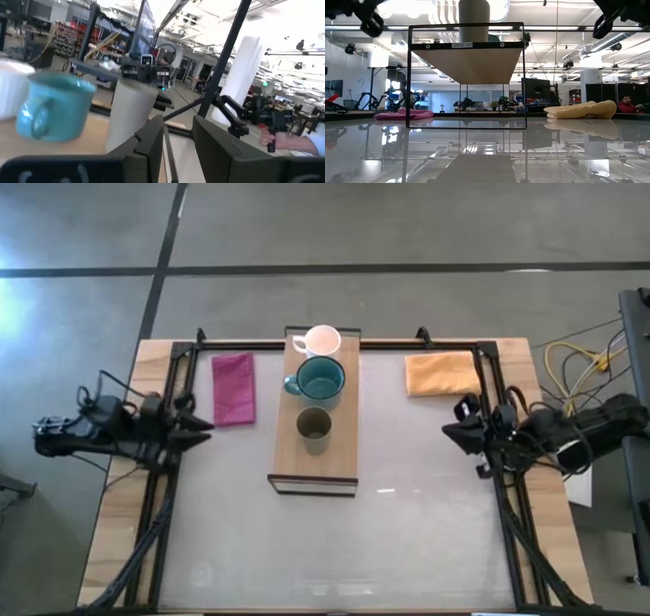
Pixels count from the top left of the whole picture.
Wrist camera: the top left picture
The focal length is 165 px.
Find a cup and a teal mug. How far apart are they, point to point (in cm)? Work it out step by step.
Cup: pixel (129, 119), depth ≈ 29.7 cm
Teal mug: pixel (51, 108), depth ≈ 26.0 cm
Difference across the image ≈ 12.0 cm
Depth difference = 29.7 - 26.0 = 3.7 cm
Straight-line distance = sqrt(difference across the image^2 + depth difference^2) = sqrt(12.0^2 + 3.7^2) = 12.6 cm
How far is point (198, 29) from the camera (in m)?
4.853
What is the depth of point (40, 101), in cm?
25.5
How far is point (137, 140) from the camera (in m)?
0.070
